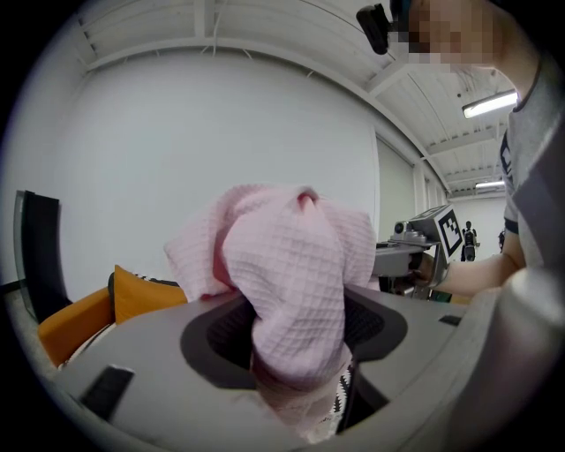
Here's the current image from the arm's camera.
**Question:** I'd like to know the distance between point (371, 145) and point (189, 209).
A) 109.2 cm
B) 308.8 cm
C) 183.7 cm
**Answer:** C

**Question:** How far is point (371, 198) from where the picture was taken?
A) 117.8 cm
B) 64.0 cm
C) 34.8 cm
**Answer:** A

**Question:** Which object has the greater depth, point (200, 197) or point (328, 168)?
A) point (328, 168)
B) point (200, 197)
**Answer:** A

